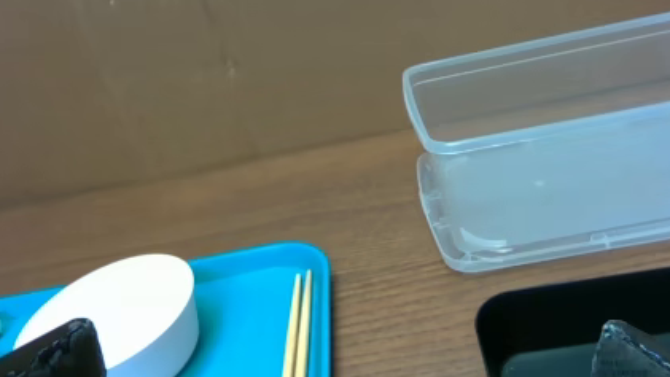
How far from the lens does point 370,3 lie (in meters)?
0.560

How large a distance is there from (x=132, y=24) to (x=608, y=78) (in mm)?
506

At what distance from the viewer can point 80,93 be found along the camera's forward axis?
2.027 feet

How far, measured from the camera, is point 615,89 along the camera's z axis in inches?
19.32

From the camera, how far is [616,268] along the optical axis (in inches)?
13.84

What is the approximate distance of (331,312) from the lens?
0.381 metres

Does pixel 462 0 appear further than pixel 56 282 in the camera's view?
Yes

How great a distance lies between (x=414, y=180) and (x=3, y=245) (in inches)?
18.81

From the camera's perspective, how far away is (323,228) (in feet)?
1.588

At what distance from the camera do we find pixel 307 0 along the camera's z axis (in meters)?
0.559

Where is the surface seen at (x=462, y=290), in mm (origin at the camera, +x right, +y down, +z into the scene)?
(91, 72, 371)

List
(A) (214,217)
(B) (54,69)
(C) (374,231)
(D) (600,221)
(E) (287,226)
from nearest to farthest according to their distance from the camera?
(D) (600,221)
(C) (374,231)
(E) (287,226)
(A) (214,217)
(B) (54,69)

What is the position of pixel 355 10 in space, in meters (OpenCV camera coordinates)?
(0.023, -0.198, 0.563)

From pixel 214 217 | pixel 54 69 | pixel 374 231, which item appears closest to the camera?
pixel 374 231

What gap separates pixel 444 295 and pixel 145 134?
44.0 centimetres

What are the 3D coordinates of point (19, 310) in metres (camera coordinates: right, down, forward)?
(-0.274, 0.106, 0.459)

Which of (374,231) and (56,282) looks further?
(56,282)

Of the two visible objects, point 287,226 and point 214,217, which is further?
point 214,217

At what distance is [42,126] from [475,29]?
0.537 metres

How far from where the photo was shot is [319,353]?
336 mm

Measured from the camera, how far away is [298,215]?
515mm

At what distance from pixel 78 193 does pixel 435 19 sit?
1.665 ft

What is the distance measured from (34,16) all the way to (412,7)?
0.424m
